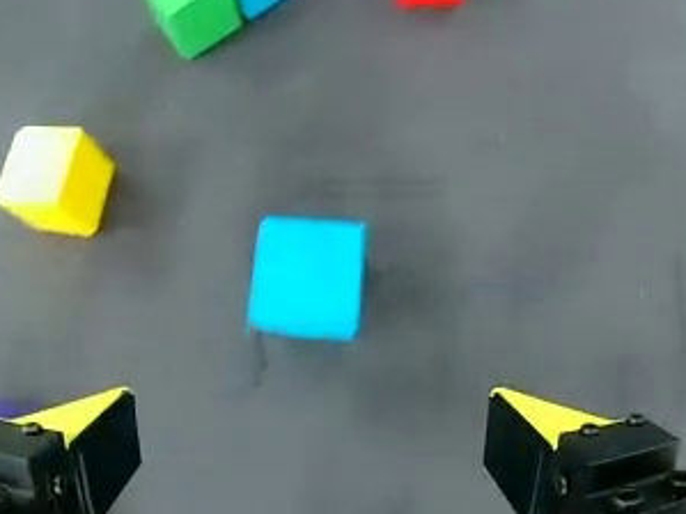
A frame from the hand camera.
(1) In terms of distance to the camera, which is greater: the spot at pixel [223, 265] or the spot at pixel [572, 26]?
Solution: the spot at pixel [572, 26]
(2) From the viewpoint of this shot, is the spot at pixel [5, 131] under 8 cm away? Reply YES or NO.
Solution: NO
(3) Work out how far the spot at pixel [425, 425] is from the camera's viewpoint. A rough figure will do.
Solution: 15 cm
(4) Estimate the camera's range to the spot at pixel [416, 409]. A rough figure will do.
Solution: 15 cm
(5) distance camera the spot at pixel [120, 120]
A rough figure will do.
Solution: 18 cm
